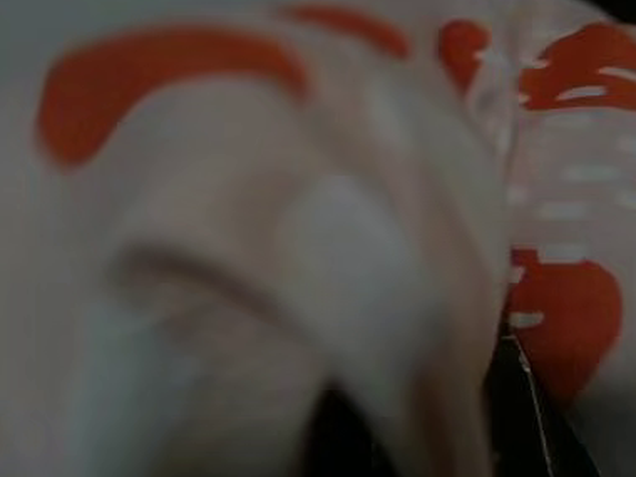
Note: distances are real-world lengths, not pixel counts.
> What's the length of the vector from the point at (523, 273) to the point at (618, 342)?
1.6 cm
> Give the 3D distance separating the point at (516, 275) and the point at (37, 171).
6.4 cm
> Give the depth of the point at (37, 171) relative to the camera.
9.2 cm
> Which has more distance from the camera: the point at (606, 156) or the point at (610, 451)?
the point at (606, 156)
